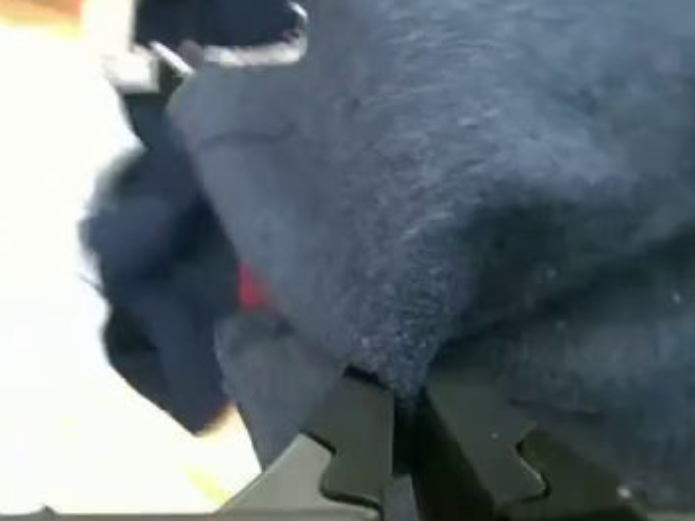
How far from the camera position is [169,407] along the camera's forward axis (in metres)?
0.426

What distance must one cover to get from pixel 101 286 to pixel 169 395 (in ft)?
0.301

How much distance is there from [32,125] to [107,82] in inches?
4.05

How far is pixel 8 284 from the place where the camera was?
1.690 feet

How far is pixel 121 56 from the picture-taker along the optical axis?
1.494ft

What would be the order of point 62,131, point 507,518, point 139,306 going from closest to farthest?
1. point 507,518
2. point 139,306
3. point 62,131

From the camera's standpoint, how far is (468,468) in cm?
6.7

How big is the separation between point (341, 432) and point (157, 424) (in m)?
0.399

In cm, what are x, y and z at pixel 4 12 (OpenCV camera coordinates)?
(-29.2, -21.1, 53.8)

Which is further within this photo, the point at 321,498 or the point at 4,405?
the point at 4,405

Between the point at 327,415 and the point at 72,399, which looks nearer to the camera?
the point at 327,415

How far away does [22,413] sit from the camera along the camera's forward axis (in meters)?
0.499

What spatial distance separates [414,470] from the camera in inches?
3.53

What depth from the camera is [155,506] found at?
43.4cm

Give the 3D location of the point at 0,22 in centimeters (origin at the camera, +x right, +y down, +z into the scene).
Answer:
(-29.6, -20.3, 54.0)

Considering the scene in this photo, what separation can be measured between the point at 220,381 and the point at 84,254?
0.453 ft

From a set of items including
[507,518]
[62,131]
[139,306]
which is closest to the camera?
[507,518]

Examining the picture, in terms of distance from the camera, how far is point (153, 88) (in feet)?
1.442

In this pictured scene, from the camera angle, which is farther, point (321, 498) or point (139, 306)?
point (139, 306)

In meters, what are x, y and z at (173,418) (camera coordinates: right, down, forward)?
(-0.117, 0.107, 0.431)

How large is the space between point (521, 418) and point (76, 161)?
1.507ft

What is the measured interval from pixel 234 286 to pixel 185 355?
0.187ft

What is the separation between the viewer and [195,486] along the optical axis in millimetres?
420
